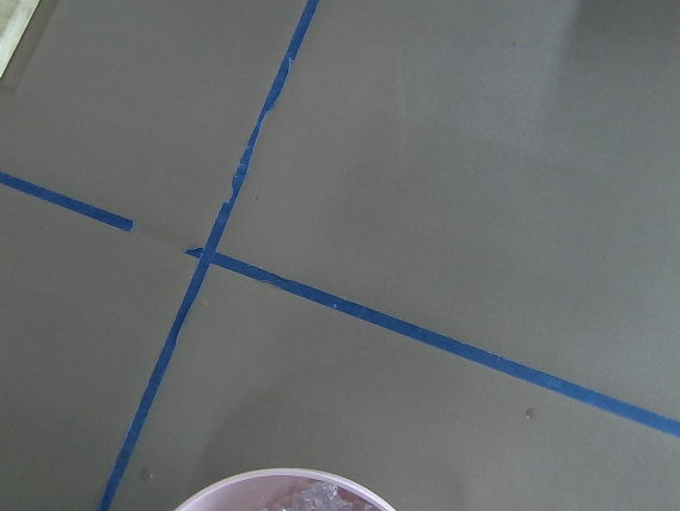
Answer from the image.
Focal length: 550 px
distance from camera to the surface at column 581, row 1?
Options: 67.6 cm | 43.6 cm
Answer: 43.6 cm
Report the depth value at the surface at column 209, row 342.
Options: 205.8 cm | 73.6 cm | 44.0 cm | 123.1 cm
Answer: 44.0 cm
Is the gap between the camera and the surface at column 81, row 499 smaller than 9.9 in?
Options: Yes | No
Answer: No
